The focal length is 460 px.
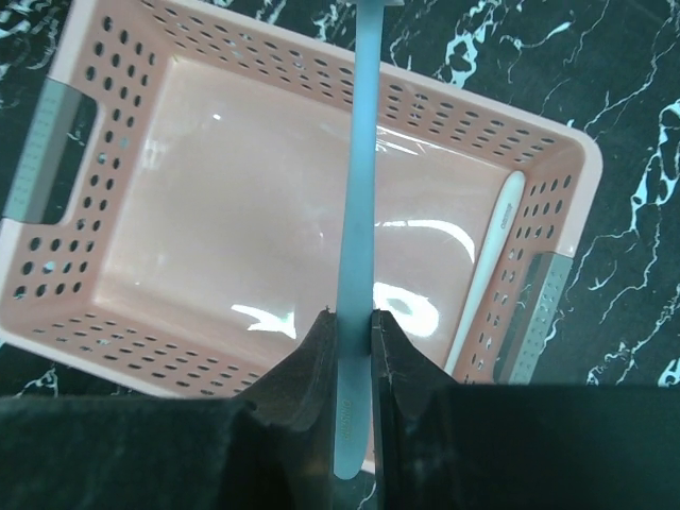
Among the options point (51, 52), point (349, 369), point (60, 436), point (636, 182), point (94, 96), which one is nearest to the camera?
point (60, 436)

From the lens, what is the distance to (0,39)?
0.344 m

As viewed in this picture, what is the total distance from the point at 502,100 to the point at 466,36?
0.169ft

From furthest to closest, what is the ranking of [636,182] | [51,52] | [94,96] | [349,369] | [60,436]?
[51,52] → [636,182] → [94,96] → [349,369] → [60,436]

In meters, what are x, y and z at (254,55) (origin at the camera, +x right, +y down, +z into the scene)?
(-0.053, -0.123, 0.288)

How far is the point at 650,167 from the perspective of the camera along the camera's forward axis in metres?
0.313

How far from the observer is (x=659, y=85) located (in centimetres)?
31.2

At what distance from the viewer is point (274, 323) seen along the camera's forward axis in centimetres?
33.1

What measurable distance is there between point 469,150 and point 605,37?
5.05 inches

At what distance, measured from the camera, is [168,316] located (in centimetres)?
33.7

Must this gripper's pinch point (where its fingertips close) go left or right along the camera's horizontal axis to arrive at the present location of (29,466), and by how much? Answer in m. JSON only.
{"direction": "left", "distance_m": 0.020}

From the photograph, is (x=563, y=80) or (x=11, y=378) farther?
(x=11, y=378)

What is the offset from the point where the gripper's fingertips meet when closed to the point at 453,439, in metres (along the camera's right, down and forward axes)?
(0.010, -0.004, -0.112)

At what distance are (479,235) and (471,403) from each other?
0.298m

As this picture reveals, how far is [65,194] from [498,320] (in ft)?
0.932

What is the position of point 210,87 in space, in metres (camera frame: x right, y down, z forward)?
(-0.091, -0.119, 0.332)

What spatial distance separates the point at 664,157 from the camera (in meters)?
0.312

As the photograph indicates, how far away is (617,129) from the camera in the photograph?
0.315m

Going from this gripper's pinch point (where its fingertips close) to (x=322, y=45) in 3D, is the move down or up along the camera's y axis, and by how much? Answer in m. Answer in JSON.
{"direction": "up", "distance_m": 0.131}

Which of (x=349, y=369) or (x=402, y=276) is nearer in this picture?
(x=349, y=369)

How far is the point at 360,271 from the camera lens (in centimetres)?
13.7

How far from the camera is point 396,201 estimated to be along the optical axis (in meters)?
0.323

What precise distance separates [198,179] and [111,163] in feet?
0.182

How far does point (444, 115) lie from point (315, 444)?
0.240 meters

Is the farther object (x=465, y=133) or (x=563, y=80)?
(x=563, y=80)

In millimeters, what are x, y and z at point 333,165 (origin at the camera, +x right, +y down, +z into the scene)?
(-4, -63, 326)

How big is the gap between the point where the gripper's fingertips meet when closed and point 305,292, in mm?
181
